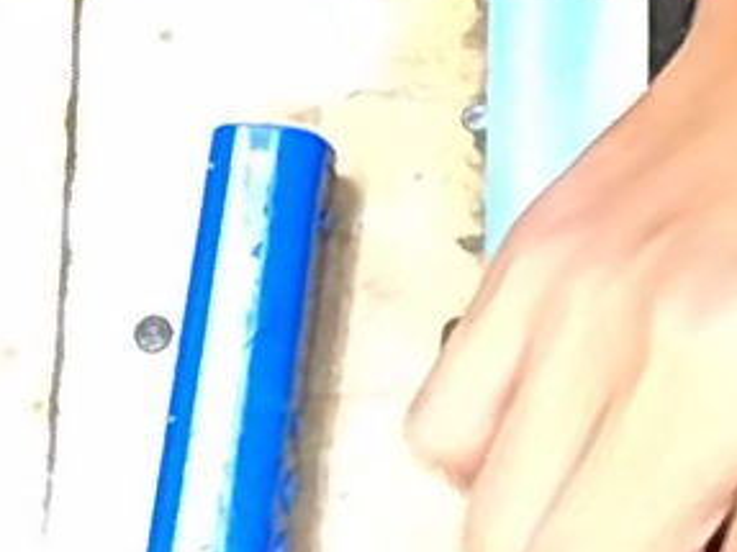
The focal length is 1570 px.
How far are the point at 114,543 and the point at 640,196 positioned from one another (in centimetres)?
23.2

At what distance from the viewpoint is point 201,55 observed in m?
0.472

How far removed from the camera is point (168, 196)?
1.527ft

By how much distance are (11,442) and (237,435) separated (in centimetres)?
7.1

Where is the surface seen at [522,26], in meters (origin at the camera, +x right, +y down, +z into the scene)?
(0.038, -0.062, 0.388)

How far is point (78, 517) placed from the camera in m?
0.439

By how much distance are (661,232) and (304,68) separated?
0.790 ft

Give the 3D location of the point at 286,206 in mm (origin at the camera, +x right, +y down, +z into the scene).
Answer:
(-22, -19, 430)

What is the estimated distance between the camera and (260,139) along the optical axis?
434 mm

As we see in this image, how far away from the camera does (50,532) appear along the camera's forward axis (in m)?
0.438

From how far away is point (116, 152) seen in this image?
0.469 meters

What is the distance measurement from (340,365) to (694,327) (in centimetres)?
22.4

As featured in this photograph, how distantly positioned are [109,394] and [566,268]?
22.7 centimetres

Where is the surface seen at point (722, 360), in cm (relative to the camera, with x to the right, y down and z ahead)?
(5.2, 1.2, 22.6)

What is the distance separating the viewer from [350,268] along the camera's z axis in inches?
17.81

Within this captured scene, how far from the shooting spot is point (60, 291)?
0.459 m

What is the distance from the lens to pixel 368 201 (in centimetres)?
45.6
